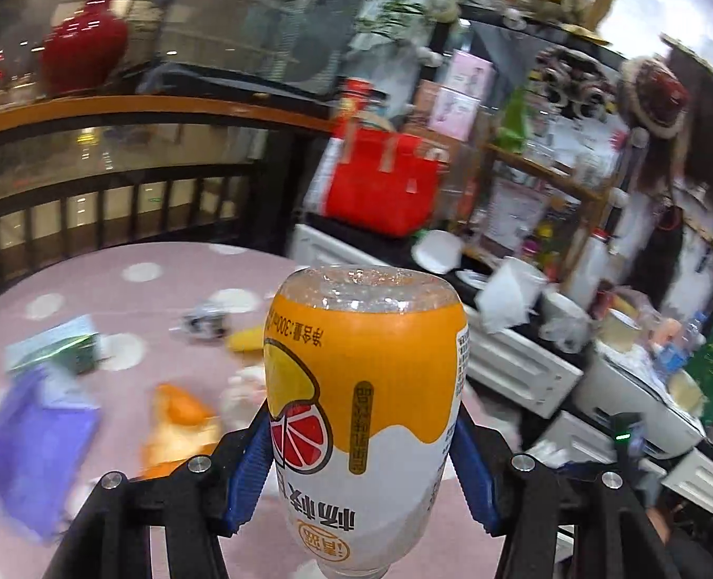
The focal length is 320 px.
Say whether the empty bottle at [363, 387] sits closer to the lens than the desk at [100, 292] does.
yes
In this picture, how far from the camera is the tabletop at [163, 282]? Round it. Spell it out.
forty-five centimetres
depth check: the spot at pixel [212, 212] beyond the spot at pixel [231, 413]?
yes
